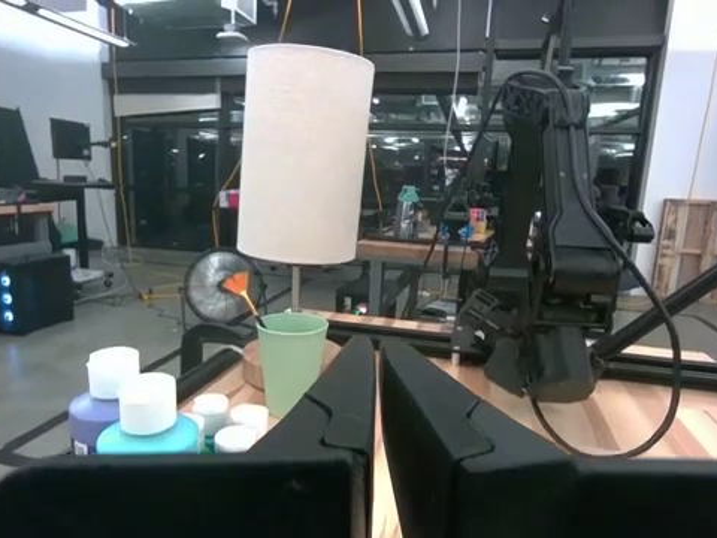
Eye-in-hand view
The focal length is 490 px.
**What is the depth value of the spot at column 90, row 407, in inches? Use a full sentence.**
The estimated depth of the spot at column 90, row 407 from the camera is 11 in.

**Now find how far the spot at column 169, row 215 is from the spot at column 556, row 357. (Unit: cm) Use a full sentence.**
The estimated distance from the spot at column 169, row 215 to the spot at column 556, row 357 is 503 cm.

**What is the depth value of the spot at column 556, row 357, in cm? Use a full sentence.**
The spot at column 556, row 357 lies at roughly 48 cm from the camera.

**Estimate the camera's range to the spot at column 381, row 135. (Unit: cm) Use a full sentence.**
The depth of the spot at column 381, row 135 is 453 cm.

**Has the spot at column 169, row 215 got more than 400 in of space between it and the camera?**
no

